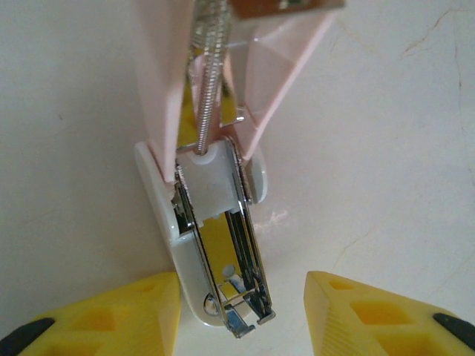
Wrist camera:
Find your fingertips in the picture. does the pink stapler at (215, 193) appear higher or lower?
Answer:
higher
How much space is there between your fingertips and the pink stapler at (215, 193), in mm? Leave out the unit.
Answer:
38
